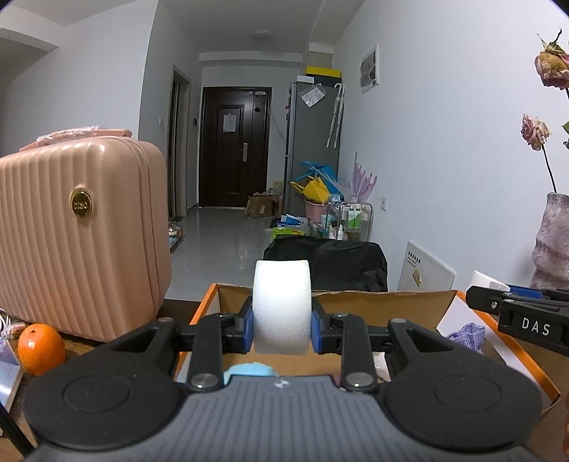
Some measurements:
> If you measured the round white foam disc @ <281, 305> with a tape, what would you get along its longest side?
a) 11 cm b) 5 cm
b)
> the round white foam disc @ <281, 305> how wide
3 cm
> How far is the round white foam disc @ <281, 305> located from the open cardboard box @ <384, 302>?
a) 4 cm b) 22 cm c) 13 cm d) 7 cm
b)
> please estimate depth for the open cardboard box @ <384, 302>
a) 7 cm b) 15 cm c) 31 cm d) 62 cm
c)
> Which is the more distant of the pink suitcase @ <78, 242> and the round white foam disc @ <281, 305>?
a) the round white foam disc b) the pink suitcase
b)
